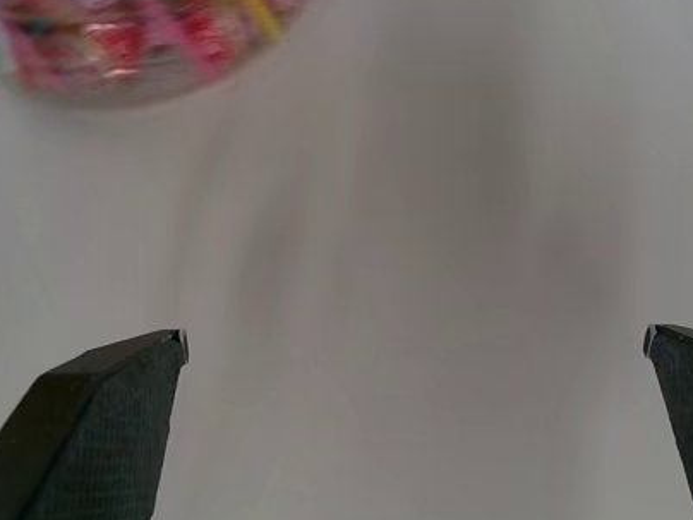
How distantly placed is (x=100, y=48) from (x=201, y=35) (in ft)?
0.100

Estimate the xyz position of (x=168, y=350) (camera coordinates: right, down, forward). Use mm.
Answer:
(-25, 13, 97)

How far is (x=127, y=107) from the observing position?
0.238 meters

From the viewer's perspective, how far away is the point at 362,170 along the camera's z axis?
8.36 inches

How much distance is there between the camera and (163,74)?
216 millimetres

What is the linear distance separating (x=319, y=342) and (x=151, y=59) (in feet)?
0.339

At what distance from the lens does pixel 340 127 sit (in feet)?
0.728

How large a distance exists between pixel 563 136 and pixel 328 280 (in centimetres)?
8.4

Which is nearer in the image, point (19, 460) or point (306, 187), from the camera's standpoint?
point (19, 460)

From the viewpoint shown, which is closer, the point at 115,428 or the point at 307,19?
the point at 115,428

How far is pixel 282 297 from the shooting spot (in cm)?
19.3

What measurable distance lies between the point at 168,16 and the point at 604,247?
0.468 ft

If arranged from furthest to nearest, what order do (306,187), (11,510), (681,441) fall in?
(306,187)
(681,441)
(11,510)

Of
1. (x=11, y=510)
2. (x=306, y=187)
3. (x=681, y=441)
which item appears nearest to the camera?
(x=11, y=510)

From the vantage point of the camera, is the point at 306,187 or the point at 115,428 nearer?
the point at 115,428

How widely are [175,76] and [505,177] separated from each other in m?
0.108

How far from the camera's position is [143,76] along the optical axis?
21.6cm

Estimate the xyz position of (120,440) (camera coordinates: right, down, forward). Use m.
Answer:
(-0.026, 0.021, 0.078)

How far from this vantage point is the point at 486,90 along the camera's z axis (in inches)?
8.49

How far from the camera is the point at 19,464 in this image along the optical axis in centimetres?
6.4

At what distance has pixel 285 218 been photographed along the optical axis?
20.9cm

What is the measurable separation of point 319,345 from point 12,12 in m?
0.133

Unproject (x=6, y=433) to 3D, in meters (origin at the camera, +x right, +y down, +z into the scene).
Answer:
(-0.034, 0.017, 0.068)
